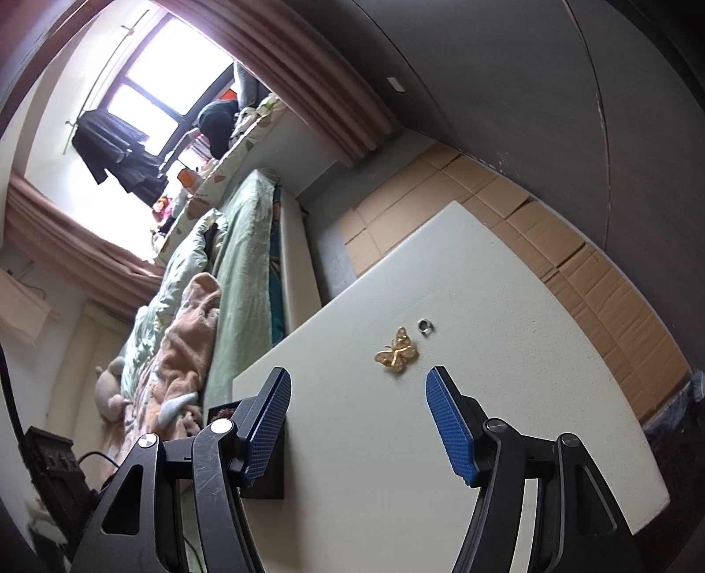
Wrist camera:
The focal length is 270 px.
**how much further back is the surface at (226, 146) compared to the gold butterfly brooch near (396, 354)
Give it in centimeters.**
Around 121 centimetres, I think.

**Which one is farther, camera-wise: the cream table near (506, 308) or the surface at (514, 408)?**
Probably the cream table near (506, 308).

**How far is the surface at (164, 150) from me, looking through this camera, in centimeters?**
Around 179 centimetres.

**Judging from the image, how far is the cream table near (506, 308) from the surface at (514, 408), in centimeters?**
I'd say 8 centimetres.

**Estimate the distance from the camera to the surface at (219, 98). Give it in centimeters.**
Roughly 162 centimetres.

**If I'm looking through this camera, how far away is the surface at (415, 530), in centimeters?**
Roughly 15 centimetres from the viewpoint.

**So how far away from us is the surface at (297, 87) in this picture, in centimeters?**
Roughly 105 centimetres.

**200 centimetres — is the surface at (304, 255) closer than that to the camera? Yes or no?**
Yes.

